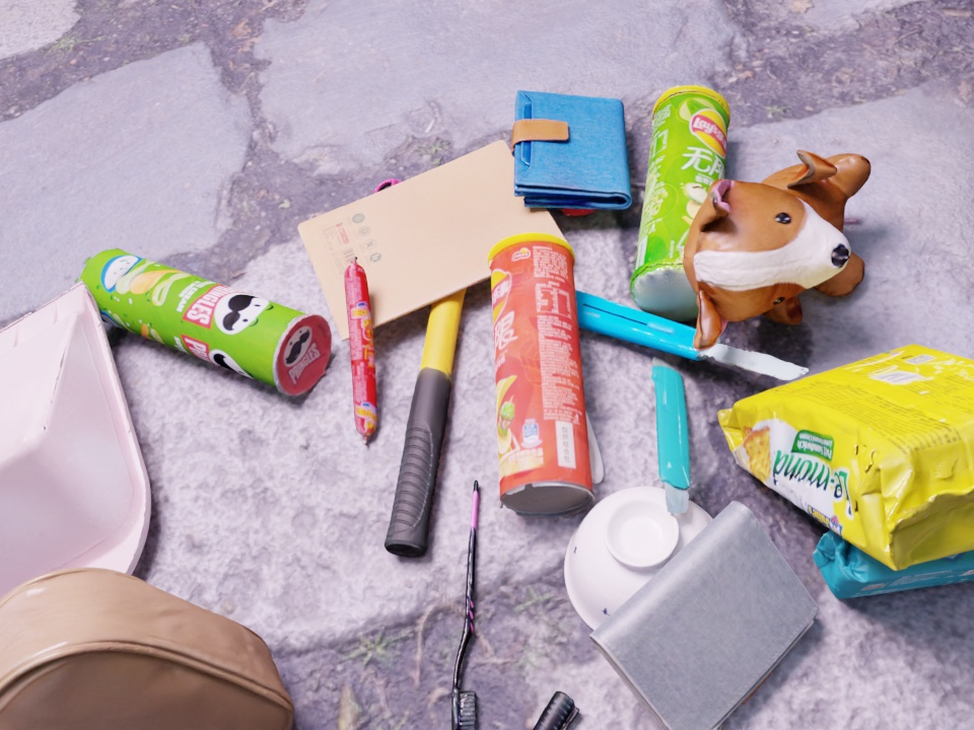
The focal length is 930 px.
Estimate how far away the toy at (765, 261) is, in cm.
70.0
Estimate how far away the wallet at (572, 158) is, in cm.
83.5
